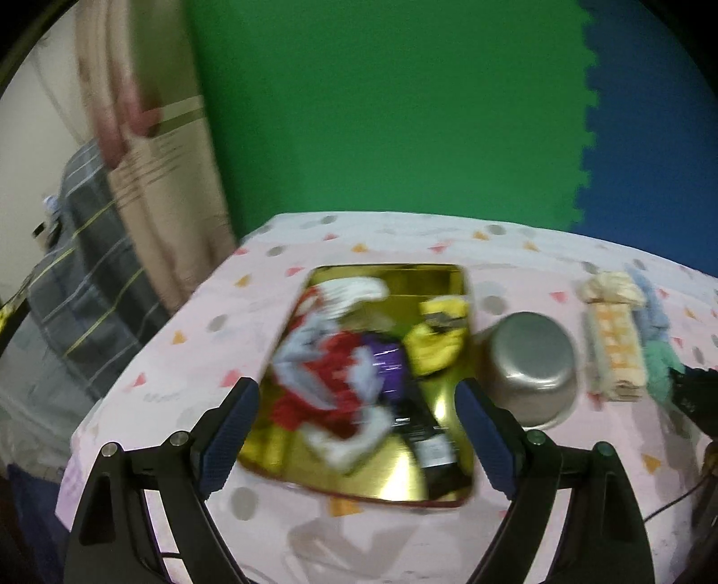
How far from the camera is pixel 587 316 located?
254 mm

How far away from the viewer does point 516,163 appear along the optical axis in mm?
358

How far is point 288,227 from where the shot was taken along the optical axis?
1.732 ft

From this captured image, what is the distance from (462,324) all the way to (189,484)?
23.8 cm

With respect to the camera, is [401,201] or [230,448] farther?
[401,201]

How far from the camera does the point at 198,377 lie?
0.284 m

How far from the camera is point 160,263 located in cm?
43.8

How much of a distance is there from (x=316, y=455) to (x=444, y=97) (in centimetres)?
50.5

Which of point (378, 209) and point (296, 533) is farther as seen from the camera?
point (378, 209)

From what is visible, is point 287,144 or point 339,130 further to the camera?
point 287,144

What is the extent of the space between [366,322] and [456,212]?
30.4cm

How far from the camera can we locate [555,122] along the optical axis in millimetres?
279

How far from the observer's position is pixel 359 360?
0.230 meters

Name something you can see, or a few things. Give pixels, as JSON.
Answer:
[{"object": "tin", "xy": [386, 279]}]

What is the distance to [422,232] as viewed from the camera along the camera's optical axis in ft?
1.414

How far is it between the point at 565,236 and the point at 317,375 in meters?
0.458

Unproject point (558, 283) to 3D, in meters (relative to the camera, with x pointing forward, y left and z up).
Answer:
(0.302, -0.272, 0.030)

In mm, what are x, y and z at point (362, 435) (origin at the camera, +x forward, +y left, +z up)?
(191, -4, -98)
